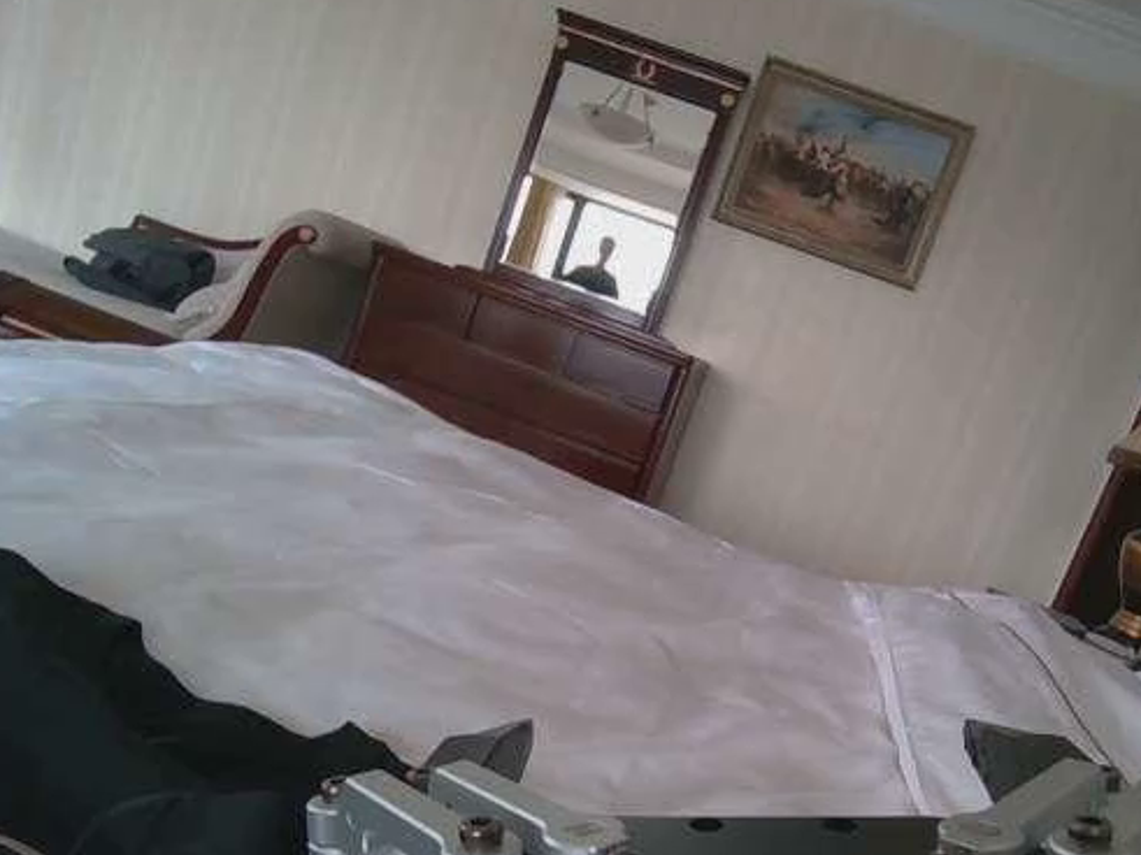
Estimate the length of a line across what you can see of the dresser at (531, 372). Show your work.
Physical size ≈ 116.6 cm
Edges: (364, 305), (679, 431)
Size in the image = √((679 - 364)² + (431 - 305)²) = 339 px
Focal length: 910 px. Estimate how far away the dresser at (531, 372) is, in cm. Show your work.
Distance from the camera = focal length × physical size / size in the image = 910 × 116.6 / 339 = 313.0 cm
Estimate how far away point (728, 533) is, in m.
3.577
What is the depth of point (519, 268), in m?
3.475
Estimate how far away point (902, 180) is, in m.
3.319
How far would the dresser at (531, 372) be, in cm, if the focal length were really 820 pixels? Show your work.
Distance from the camera = focal length × physical size / size in the image = 820 × 116.6 / 339 = 282.0 cm
